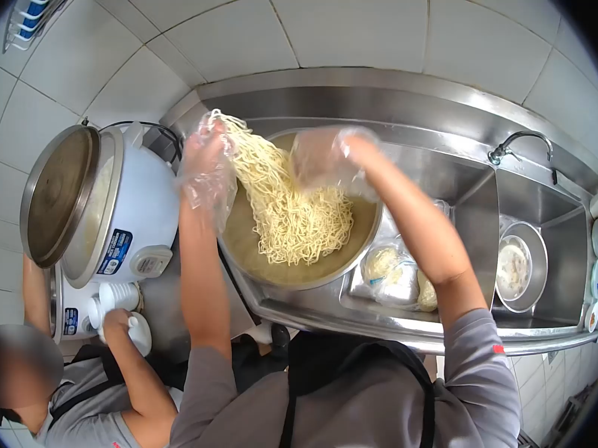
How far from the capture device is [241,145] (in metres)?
0.268

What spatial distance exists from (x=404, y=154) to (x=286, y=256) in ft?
2.201

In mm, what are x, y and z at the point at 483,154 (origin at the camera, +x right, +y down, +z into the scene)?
(529, -200, 472)

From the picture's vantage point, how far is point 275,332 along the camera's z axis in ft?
4.144

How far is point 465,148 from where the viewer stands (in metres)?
0.494

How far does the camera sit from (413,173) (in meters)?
0.874

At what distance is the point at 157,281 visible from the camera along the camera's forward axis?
599 millimetres

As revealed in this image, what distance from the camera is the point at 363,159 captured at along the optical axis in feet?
0.759

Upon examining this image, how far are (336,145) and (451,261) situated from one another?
0.187 metres

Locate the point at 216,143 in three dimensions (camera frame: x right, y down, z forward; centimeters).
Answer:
(-9.0, -9.0, 23.1)

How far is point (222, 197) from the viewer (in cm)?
24.6

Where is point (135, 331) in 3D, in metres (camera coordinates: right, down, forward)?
(-0.513, 0.341, 0.529)

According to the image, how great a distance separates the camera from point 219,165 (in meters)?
0.231

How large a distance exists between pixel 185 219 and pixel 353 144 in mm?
215

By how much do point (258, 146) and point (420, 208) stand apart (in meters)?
0.240

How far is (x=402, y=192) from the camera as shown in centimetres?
22.5

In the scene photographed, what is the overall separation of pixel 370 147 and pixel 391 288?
2.242 ft
